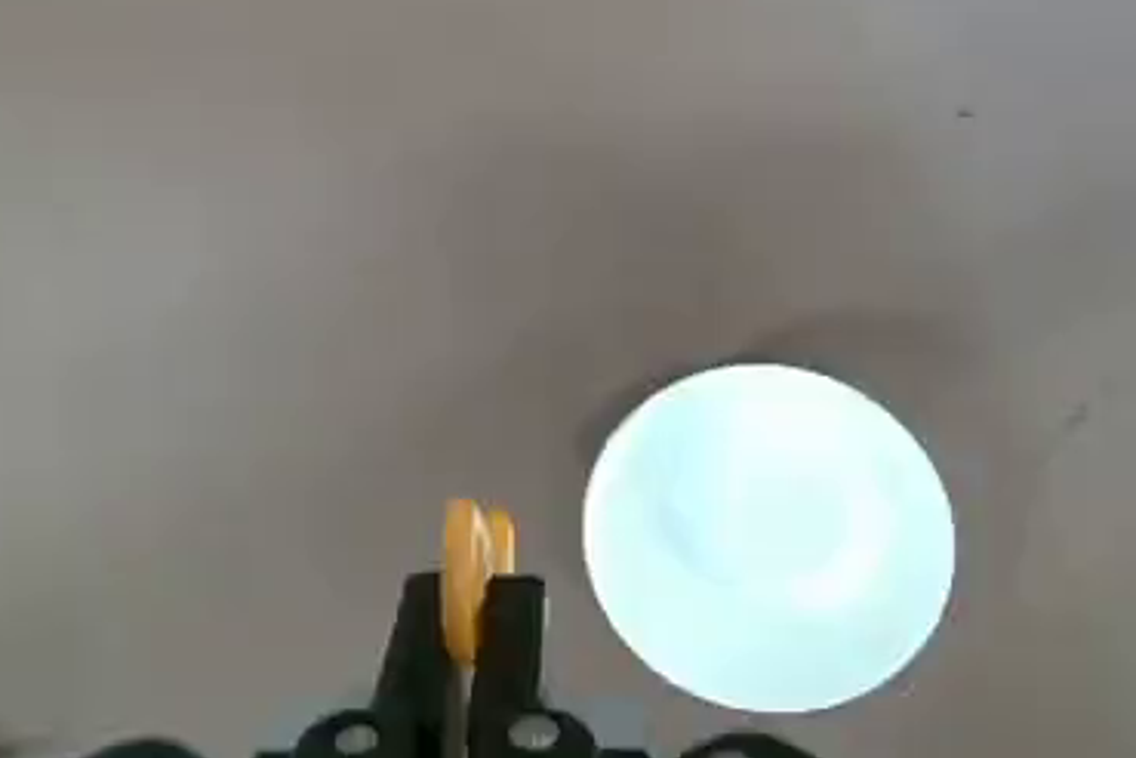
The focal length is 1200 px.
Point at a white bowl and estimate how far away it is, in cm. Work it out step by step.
Location: (768, 513)
Edge pixels: (586, 537), (952, 537)
Span in pixels = 952 - 586 = 366 px
Actual span ≈ 11.9 cm
Distance = focal length · actual span / span in pixels = 1200 · 11.9 / 366 = 39.0 cm
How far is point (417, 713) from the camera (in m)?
0.117
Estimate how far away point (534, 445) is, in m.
0.450
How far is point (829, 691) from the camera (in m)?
0.392
